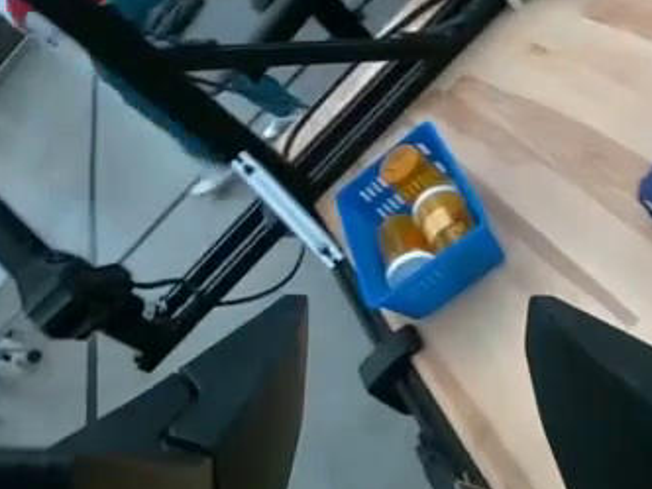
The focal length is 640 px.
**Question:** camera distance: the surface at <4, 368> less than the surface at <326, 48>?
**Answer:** No

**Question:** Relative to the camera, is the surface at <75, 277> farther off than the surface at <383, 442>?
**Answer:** No

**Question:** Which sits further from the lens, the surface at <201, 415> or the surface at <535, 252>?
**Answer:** surface at <535, 252>

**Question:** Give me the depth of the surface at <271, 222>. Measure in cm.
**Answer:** 74.5

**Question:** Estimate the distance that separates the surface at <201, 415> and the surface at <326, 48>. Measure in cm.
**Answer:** 62.4

